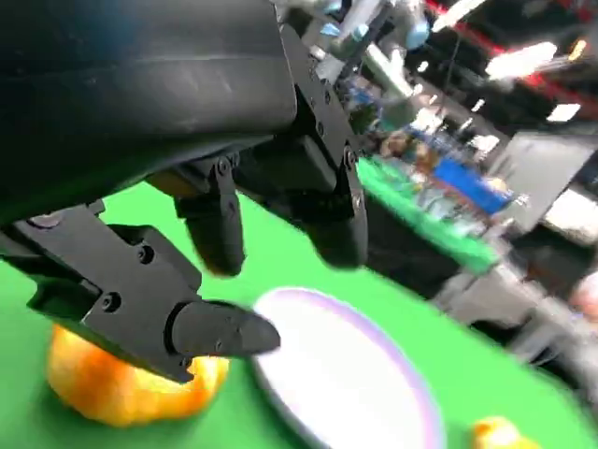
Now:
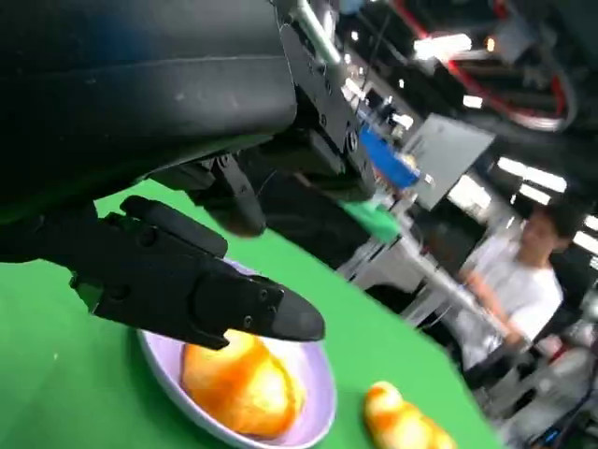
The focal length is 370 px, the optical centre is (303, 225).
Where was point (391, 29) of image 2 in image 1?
[463, 54]
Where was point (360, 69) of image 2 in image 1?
[433, 97]
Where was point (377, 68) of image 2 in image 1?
[451, 94]
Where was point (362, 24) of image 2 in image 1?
[430, 54]
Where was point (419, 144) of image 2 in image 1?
[506, 165]
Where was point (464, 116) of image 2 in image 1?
[557, 129]
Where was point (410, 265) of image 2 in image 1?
[510, 294]
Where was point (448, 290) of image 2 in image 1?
[560, 320]
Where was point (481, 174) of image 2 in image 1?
[587, 187]
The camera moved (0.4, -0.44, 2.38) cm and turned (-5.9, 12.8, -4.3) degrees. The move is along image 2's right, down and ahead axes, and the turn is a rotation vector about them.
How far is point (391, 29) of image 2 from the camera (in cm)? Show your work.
Match in image 1: (463, 54)
Lens distortion: small
With the camera's turn undone = (463, 54) rotated by (5.9, -12.8, 4.3) degrees = (391, 29)
Disparity in x = 391 − 391 = 0 px, too small to triangulate
Depth by eye ≈ 511.9 cm
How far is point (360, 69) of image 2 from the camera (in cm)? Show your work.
Match in image 1: (433, 97)
Lens distortion: small
With the camera's turn undone = (433, 97) rotated by (5.9, -12.8, 4.3) degrees = (359, 68)
Disparity in x = 359 − 360 = -1 px, too small to triangulate
Depth by eye ≈ 523.7 cm
